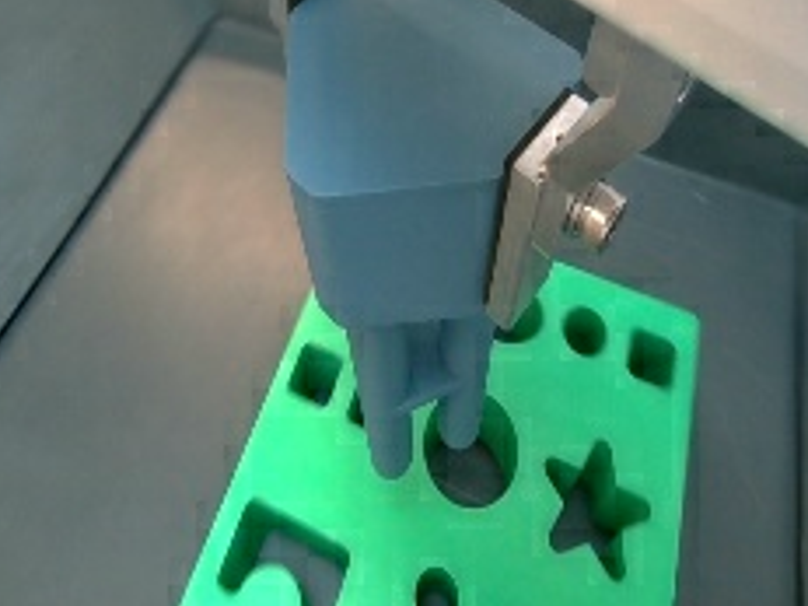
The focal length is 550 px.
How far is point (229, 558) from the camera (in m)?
0.288
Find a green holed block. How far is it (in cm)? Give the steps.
Location: (592, 397)
Edge pixels: (234, 485), (679, 527)
Span in the image = √((679 − 234)² + (527 − 485)²) = 447 px
Actual span ≈ 23.7 cm
Distance from the camera = focal length × actual span ÷ span in the image = 550 × 23.7 ÷ 447 = 29.2 cm
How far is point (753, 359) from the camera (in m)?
0.371
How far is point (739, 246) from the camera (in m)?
0.409
